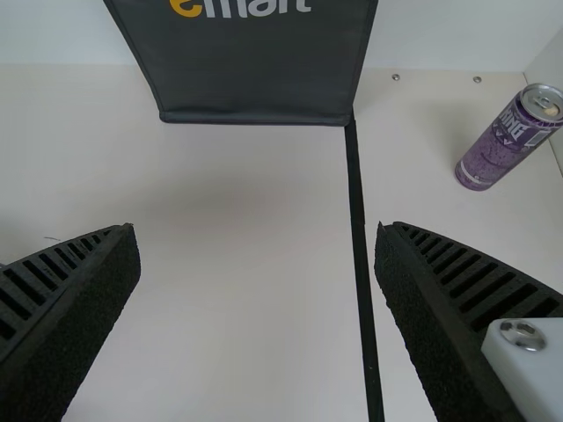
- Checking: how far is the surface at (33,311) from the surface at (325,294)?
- Approx. 38.2 cm.
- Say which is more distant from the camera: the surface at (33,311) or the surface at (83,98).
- The surface at (83,98).
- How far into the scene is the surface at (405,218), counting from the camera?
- Approx. 47.5 cm.
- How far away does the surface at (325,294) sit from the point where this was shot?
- Approx. 42.9 cm.
